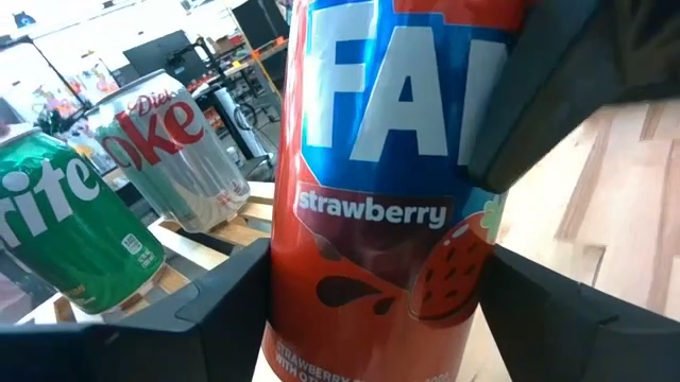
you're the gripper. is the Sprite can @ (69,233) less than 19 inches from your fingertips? Yes
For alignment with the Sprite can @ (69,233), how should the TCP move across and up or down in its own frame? 6.9 inches left and 1.5 inches down
